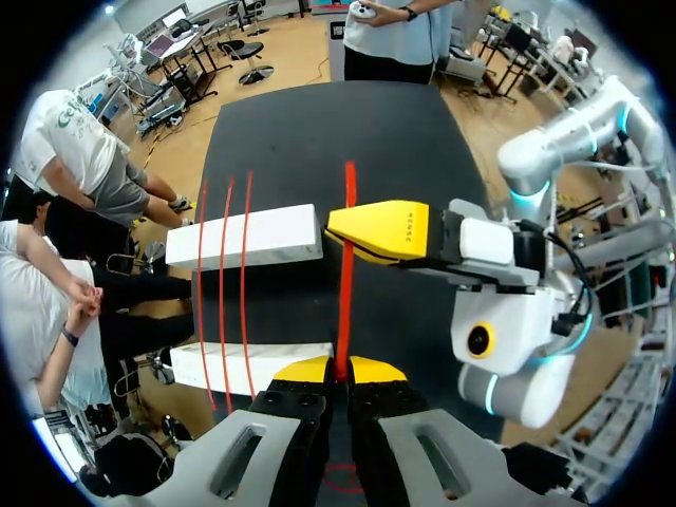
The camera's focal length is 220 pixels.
Q1. I need to know which of the point at (470, 198) and the point at (481, 132) is farther from the camera.
(A) the point at (481, 132)
(B) the point at (470, 198)
A1. A

Q2. how far is the point at (481, 132) from the point at (470, 198) in real life
(A) 435.3 centimetres
(B) 222.0 centimetres
(C) 158.5 centimetres
(D) 310.8 centimetres
A2. C

Q3. the depth at the point at (330, 149)?
(A) 12.9 centimetres
(B) 24.3 centimetres
(C) 6.8 centimetres
(D) 46.0 centimetres
A3. D

Q4. Where along the depth axis is the point at (225, 335), counting from the camera?
(A) 39.1 centimetres
(B) 104.0 centimetres
(C) 63.8 centimetres
A4. A

Q5. how far away is the point at (429, 335) from the point at (447, 198)
(A) 28.9 centimetres
(B) 50.0 centimetres
A5. A

Q6. Need depth of the point at (275, 317) from the camera.
(A) 21.1 centimetres
(B) 39.7 centimetres
(C) 74.4 centimetres
A6. B

Q7. distance from camera to the point at (429, 335)?
(A) 73.9 centimetres
(B) 269.7 centimetres
(C) 38.7 centimetres
(D) 141.2 centimetres
A7. C

